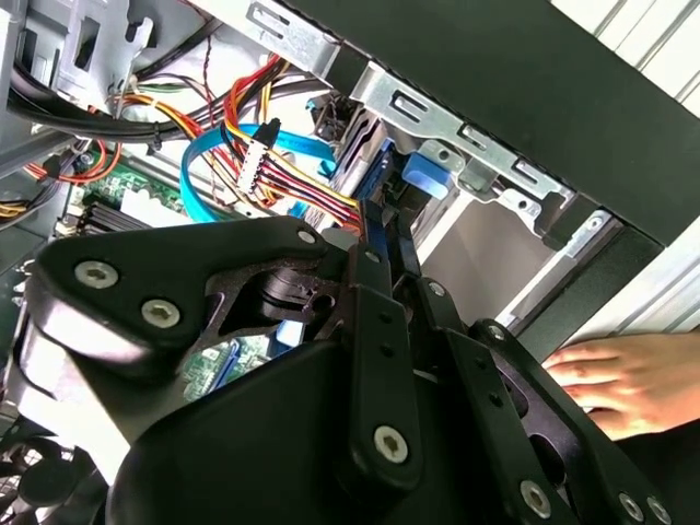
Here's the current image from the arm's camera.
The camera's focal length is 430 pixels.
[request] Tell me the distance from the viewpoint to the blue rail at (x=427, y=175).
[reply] Maybe 15.2 cm.
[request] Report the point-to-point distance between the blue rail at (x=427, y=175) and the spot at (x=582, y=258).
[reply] About 6.6 cm.
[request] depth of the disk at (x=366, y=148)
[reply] Roughly 17.7 cm from the viewpoint.
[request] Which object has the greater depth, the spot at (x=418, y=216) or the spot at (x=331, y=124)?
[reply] The spot at (x=331, y=124), it's more distant.
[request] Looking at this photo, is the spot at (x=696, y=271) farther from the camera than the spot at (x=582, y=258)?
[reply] Yes.
